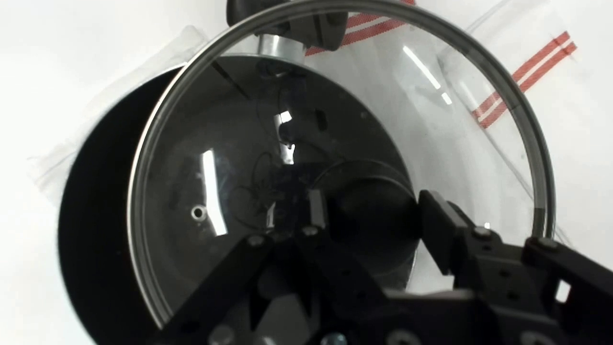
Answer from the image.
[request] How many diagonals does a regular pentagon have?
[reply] A regular pentagon has five diagonals.
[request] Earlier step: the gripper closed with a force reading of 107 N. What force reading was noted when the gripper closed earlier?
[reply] 107 N
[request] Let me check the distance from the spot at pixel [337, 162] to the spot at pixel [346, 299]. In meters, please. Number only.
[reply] 0.138
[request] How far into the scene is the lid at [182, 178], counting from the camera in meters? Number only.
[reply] 0.211
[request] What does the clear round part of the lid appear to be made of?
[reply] Clear glass
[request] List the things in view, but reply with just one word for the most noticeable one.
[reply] Lid
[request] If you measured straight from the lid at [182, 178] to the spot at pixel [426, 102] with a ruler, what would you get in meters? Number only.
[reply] 0.264
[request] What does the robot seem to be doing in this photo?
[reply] Handling a pot's lid
